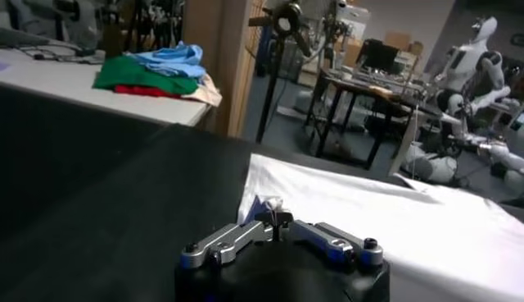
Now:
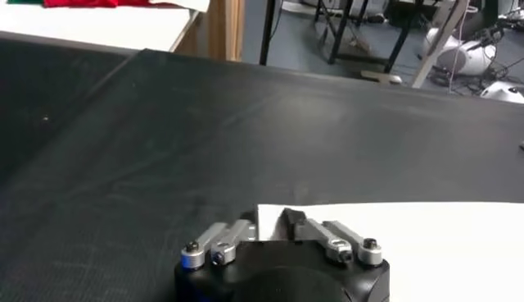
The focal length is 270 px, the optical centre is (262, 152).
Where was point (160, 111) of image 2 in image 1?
[182, 157]
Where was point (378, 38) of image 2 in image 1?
[359, 144]
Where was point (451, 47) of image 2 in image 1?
[419, 156]
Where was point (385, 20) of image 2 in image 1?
[365, 130]
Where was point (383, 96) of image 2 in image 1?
[327, 168]
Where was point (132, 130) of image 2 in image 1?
[165, 164]
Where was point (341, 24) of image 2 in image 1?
[325, 128]
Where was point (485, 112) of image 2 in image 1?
[395, 185]
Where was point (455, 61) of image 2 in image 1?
[423, 169]
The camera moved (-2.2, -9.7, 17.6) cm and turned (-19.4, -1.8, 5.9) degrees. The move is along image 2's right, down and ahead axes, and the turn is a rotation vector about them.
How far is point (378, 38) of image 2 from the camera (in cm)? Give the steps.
Same point in image 1: (359, 144)
Lens distortion: small
With the camera's turn undone = (359, 144) rotated by (19.4, 1.8, -5.9) degrees = (370, 35)
Shift in x = 370 - 378 = -8 px, too small to triangulate
Estimated depth ≈ 291.5 cm
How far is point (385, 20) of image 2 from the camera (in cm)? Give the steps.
Same point in image 1: (365, 130)
Lens distortion: small
With the camera's turn undone = (365, 130) rotated by (19.4, 1.8, -5.9) degrees = (378, 18)
Shift in x = 378 - 385 = -7 px, too small to triangulate
Estimated depth ≈ 331.5 cm
